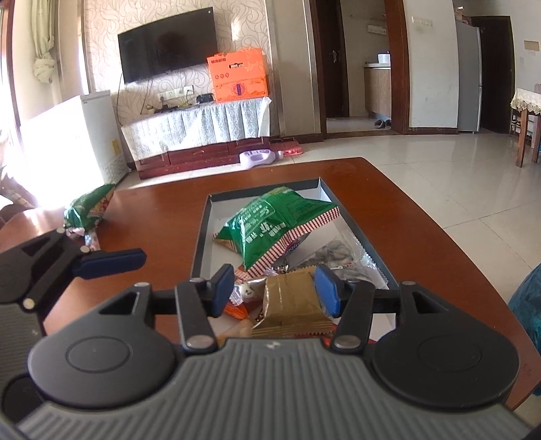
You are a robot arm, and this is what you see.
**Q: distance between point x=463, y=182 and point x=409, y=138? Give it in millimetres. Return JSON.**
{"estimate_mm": 1109}

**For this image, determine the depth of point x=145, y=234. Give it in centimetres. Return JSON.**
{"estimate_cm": 37.3}

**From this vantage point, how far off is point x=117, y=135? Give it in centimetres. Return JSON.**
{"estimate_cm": 204.7}

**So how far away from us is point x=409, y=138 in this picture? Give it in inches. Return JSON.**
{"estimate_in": 90.9}

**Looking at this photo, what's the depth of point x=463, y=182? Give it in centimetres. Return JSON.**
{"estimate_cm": 136.3}

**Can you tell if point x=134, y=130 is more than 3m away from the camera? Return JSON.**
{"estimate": false}

